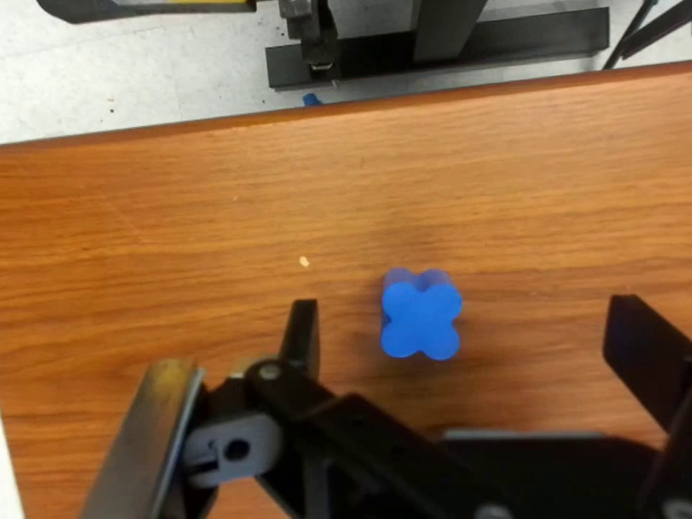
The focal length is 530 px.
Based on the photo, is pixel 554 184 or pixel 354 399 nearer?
pixel 354 399

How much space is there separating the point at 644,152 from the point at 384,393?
192 millimetres

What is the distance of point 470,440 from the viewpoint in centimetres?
9.5

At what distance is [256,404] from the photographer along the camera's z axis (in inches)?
4.33

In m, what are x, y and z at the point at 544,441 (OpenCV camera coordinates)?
(0.035, 0.032, 0.092)

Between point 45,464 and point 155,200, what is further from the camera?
point 45,464

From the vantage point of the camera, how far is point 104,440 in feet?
1.030

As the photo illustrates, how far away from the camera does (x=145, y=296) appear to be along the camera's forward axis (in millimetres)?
296

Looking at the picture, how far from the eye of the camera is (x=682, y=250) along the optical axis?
28.1 cm

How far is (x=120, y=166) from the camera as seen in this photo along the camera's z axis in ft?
0.929

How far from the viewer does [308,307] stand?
0.495 ft

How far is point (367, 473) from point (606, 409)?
26.7 cm

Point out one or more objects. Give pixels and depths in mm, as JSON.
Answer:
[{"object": "black metal bar", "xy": [543, 37], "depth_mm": 879}]

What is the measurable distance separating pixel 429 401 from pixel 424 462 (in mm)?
232

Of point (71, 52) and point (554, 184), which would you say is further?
point (71, 52)

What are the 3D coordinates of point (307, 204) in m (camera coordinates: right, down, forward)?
(-0.020, -0.030, 0.284)

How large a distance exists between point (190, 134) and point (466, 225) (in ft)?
0.503

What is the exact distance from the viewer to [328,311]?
11.57 inches
